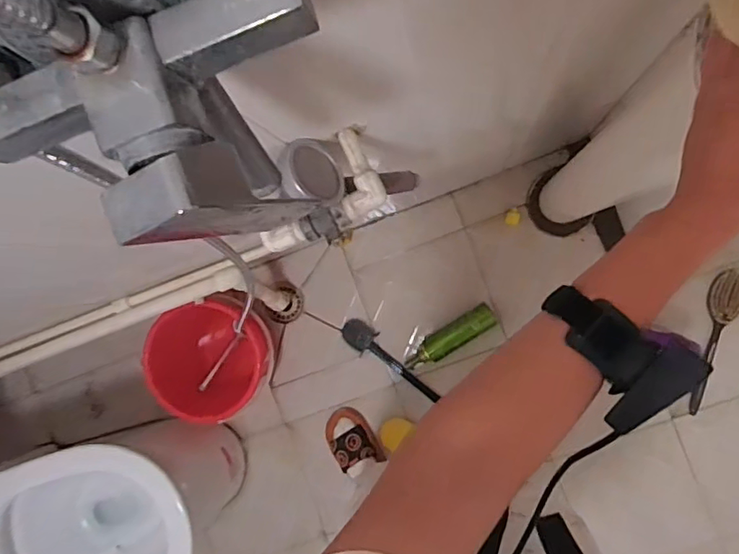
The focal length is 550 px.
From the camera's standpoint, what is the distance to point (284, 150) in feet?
1.988

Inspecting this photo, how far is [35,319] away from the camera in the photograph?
1.156 m

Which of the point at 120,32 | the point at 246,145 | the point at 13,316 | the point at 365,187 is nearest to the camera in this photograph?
the point at 120,32

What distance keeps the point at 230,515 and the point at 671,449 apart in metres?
1.080

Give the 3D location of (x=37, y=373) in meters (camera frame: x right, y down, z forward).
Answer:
(-0.786, 0.229, 1.391)

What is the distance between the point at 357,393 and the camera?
1.401 metres

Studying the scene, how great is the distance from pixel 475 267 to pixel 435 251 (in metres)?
0.110

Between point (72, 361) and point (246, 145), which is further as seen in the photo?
point (72, 361)

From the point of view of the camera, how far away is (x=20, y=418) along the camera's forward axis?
144.8 centimetres

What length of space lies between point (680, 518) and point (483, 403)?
1275 mm

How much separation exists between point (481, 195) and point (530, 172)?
0.418 feet

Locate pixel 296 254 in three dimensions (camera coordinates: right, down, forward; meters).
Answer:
(-0.175, -0.054, 1.365)

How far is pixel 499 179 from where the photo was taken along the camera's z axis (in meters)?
1.329

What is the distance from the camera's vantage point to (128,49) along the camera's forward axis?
24.3 cm

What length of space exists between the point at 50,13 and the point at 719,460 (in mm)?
1525

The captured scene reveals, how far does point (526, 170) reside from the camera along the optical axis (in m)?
1.306

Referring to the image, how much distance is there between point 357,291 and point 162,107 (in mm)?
1139

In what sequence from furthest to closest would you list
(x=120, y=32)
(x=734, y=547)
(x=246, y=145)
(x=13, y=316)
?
1. (x=734, y=547)
2. (x=13, y=316)
3. (x=246, y=145)
4. (x=120, y=32)

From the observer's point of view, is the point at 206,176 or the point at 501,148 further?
the point at 501,148

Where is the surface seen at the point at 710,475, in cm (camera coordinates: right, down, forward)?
(82.4, 47.9, 127.0)

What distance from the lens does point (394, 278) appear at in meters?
1.373

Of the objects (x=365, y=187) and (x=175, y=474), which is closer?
(x=365, y=187)

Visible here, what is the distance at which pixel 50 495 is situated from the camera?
3.667ft
